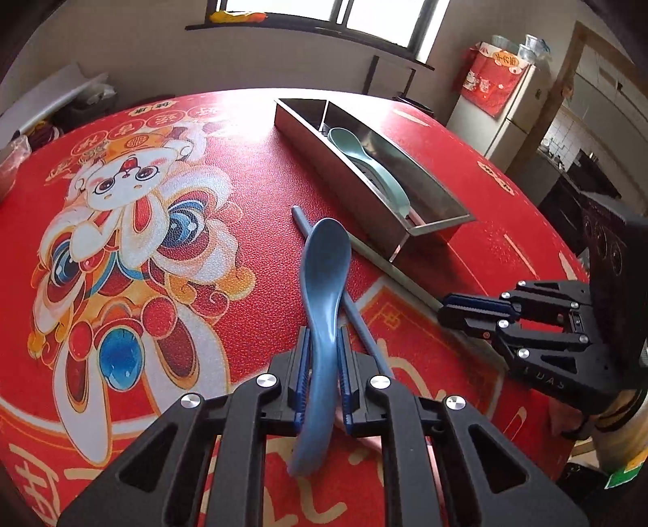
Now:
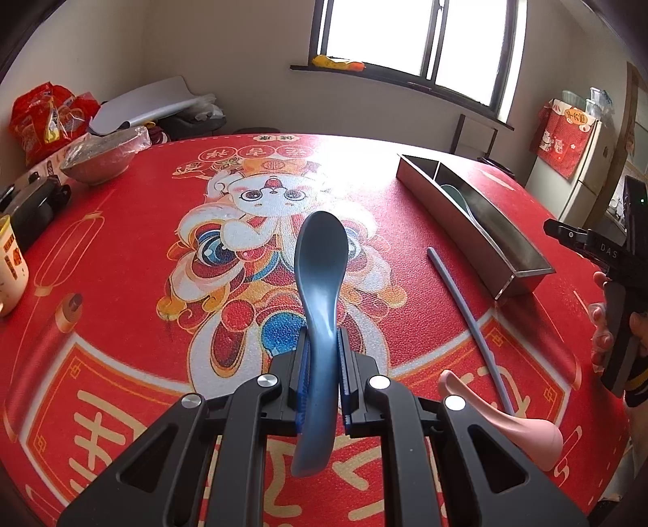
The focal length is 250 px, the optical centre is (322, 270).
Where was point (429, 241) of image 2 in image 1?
[298, 198]
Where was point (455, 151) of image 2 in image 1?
[368, 91]
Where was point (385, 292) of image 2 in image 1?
[227, 280]
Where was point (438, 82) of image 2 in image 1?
[349, 25]
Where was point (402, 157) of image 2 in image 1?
[278, 101]
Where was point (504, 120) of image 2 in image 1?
[424, 60]
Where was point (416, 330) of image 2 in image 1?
[265, 328]
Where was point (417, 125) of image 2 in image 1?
[325, 70]
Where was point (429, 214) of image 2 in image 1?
[305, 163]
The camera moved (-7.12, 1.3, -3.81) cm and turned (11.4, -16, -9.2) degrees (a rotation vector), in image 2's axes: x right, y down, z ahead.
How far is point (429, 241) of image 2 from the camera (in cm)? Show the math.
Same point in image 1: (298, 198)
Lens distortion: too large to triangulate
Depth ≈ 25.7 cm
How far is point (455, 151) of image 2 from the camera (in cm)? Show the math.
Same point in image 1: (368, 91)
Lens distortion: too large to triangulate
Depth ≈ 131.3 cm
